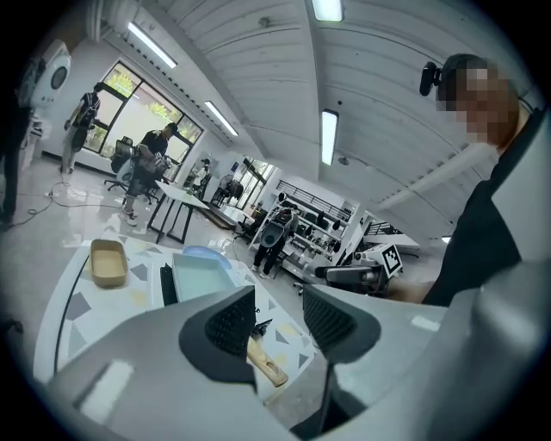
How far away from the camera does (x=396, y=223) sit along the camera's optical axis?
2.871m

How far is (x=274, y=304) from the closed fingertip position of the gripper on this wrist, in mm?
569

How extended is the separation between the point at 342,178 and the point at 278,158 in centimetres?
206.3

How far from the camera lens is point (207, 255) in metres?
0.626

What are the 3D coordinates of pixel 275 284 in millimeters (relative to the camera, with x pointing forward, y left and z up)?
(2342, 52, -1169)

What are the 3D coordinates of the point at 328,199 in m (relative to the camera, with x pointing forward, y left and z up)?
(4.282, -1.747, 0.830)

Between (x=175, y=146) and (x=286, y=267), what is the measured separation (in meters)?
4.979

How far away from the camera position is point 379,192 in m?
2.574

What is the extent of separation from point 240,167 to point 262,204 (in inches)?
63.96

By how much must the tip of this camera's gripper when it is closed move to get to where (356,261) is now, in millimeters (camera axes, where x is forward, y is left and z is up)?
(179, -189, -42)

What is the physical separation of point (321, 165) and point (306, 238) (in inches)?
72.56

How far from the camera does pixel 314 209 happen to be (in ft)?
10.432

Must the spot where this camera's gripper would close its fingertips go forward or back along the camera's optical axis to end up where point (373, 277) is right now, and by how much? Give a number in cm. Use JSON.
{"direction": "forward", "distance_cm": 11.1}

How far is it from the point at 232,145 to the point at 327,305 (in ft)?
17.406

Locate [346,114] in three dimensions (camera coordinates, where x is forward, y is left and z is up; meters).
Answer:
(1.368, -0.955, 1.523)

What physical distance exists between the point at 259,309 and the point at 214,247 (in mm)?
2240

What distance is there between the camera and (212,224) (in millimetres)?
3480

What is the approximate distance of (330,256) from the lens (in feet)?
9.581

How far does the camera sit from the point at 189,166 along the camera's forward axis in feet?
11.717

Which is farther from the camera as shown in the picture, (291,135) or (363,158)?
(291,135)

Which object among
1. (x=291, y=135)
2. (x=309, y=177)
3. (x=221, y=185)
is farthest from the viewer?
(x=221, y=185)

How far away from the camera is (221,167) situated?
4.311m

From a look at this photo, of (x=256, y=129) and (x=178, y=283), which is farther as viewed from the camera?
(x=256, y=129)

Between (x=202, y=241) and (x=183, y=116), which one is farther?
(x=183, y=116)

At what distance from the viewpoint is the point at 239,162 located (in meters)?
4.510

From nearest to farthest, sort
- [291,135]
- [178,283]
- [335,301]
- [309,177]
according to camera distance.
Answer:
[335,301]
[178,283]
[291,135]
[309,177]

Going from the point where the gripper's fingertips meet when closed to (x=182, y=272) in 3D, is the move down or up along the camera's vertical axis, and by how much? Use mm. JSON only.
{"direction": "down", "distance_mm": 83}
